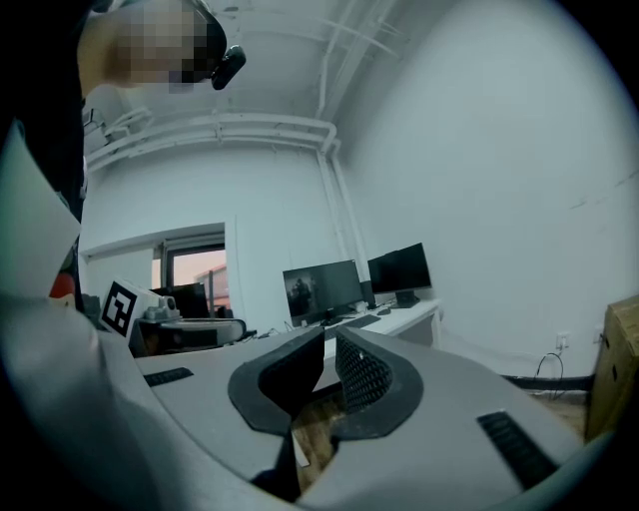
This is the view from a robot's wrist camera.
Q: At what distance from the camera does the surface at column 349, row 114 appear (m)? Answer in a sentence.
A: The surface at column 349, row 114 has a depth from the camera of 1.80 metres.
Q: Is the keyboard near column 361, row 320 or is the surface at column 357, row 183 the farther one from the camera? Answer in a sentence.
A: Of the keyboard near column 361, row 320 and the surface at column 357, row 183, the one farther from the camera is the surface at column 357, row 183.
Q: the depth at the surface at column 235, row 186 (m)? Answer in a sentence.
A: The photo places the surface at column 235, row 186 at a depth of 1.37 metres.
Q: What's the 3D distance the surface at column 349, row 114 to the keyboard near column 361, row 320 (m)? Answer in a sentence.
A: The distance separating the surface at column 349, row 114 and the keyboard near column 361, row 320 is roughly 2.72 metres.
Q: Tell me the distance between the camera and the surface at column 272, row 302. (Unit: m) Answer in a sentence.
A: Relative to the camera, the surface at column 272, row 302 sits at a depth of 1.20 metres.
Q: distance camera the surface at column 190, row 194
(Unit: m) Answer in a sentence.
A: The surface at column 190, row 194 sits 1.17 metres from the camera.
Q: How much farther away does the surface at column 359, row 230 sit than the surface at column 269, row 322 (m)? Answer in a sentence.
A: The distance from the camera to the surface at column 359, row 230 exceeds that to the surface at column 269, row 322 by 0.52 metres.
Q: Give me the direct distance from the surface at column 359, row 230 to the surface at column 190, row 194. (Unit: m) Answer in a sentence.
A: Going straight from the surface at column 359, row 230 to the surface at column 190, row 194 covers 1.87 metres.
